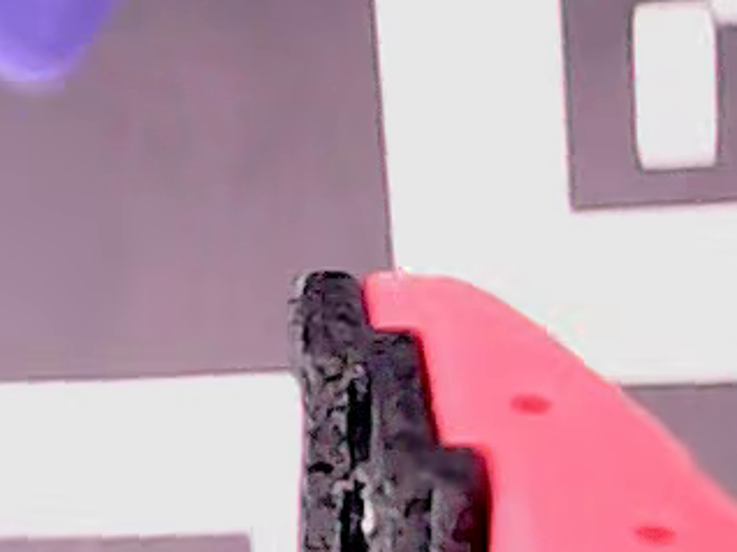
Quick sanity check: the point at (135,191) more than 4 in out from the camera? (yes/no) Yes.
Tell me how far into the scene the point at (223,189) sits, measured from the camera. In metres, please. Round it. About 0.22 m.
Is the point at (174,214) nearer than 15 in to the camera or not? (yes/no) Yes.
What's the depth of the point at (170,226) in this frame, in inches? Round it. About 9 in.
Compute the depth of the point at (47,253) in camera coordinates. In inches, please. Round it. About 9 in.
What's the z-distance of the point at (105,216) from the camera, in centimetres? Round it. About 22 cm.
